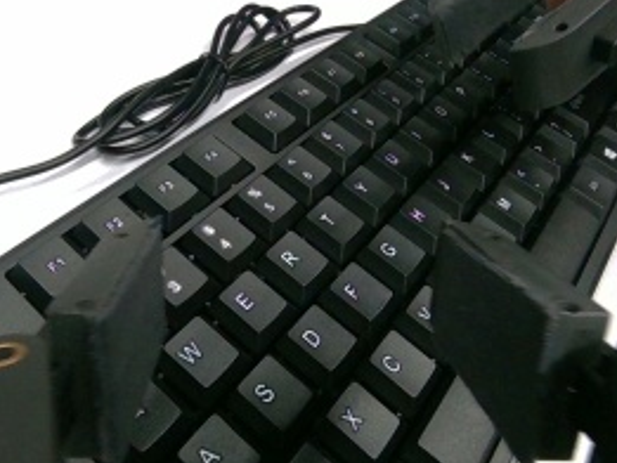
### The spot at (8, 263) closer than 20 cm to the lens?
Yes.

### Of the spot at (509, 185) and the spot at (176, 350), which lies nearer to the camera?
spot at (176, 350)

### distance camera the spot at (561, 24)
Answer in cm.
13

### I'd like to know the distance between the spot at (509, 185) and the spot at (391, 303). Answer in cm.
7

### What is the distance between the camera and the spot at (313, 289)? Answer in cm.
14

### Compute the depth of the spot at (36, 175) in camera coordinates. Answer in cm.
16

### Find the distance between the spot at (561, 24) and the spot at (8, 263). Answer in cm.
15

